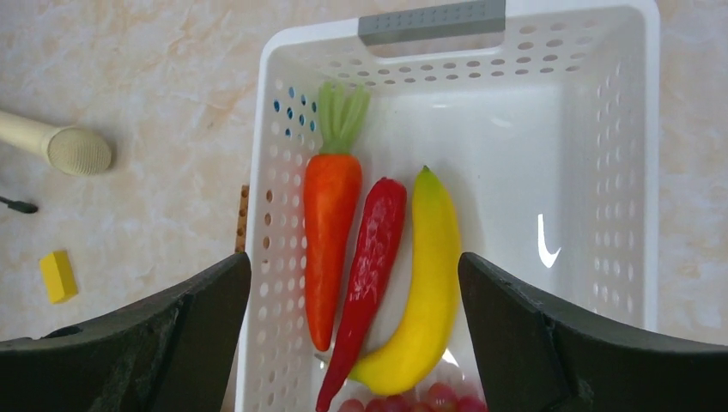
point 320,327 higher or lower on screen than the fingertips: Lower.
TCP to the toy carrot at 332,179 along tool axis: 10.0 centimeters.
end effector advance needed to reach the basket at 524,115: 13.5 centimeters.
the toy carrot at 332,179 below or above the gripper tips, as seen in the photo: Above.
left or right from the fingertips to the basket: Right.
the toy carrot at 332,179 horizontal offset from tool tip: 1.7 centimeters to the left.
